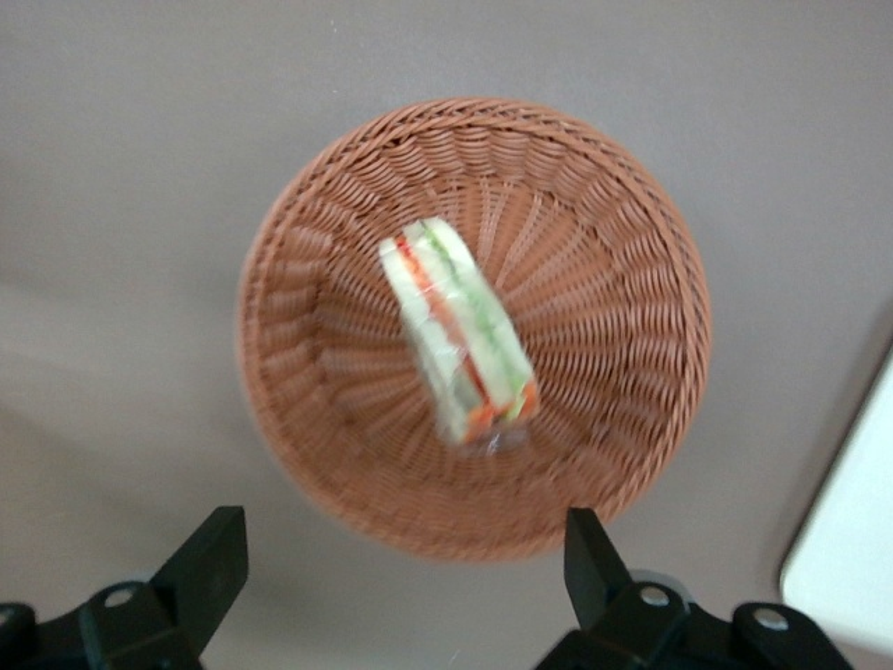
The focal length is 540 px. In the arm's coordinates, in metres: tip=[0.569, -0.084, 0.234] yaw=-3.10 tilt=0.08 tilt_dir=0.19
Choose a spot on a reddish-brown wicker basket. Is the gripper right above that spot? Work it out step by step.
Reddish-brown wicker basket: pixel (614, 279)
Going straight down, the gripper lands at: (443, 401)
Gap right in the image ≈ 0.108 m
Gap up in the image ≈ 0.057 m
Image right, in the arm's axes = (cos(yaw), sin(yaw)) = (cos(-3.10), sin(-3.10)) = (-0.999, -0.042)
Image up, in the arm's axes = (-sin(yaw), cos(yaw)) = (0.042, -0.999)
Move = gap right × image right + gap up × image up = 0.108 × (-0.999, -0.042) + 0.057 × (0.042, -0.999) = (-0.105, -0.061) m
Goal = tip + move = (0.569, -0.084) + (-0.105, -0.061) = (0.464, -0.145) m
Distance to move = √((-0.105)² + (-0.061)²) = 0.121 m
Lined up (within 0.02 m)? 0.121 ≥ 0.02, so no
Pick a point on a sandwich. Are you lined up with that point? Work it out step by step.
Sandwich: pixel (458, 335)
Going straight down, the gripper lands at: (443, 401)
Gap right in the image ≈ 0.008 m
Gap up in the image ≈ 0.034 m
Image right, in the arm's axes = (cos(yaw), sin(yaw)) = (cos(-3.10), sin(-3.10)) = (-0.999, -0.042)
Image up, in the arm's axes = (-sin(yaw), cos(yaw)) = (0.042, -0.999)
Move = gap right × image right + gap up × image up = 0.008 × (-0.999, -0.042) + 0.034 × (0.042, -0.999) = (-0.007, -0.034) m
Goal = tip + move = (0.569, -0.084) + (-0.007, -0.034) = (0.562, -0.118) m
Distance to move = √((-0.007)² + (-0.034)²) = 0.035 m
Lined up (within 0.02 m)? 0.035 ≥ 0.02, so no
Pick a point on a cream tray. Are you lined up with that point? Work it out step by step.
Cream tray: pixel (851, 559)
Going straight down, the gripper lands at: (443, 401)
Gap right in the image ≈ 0.292 m
Gap up in the image ≈ -0.152 m
Image right, in the arm's axes = (cos(yaw), sin(yaw)) = (cos(-3.10), sin(-3.10)) = (-0.999, -0.042)
Image up, in the arm's axes = (-sin(yaw), cos(yaw)) = (0.042, -0.999)
Move = gap right × image right + gap up × image up = 0.292 × (-0.999, -0.042) + (-0.152) × (0.042, -0.999) = (-0.298, 0.140) m
Goal = tip + move = (0.569, -0.084) + (-0.298, 0.140) = (0.271, 0.056) m
Distance to move = √((-0.298)² + 0.140²) = 0.329 m
Lined up (within 0.02 m)? 0.329 ≥ 0.02, so no
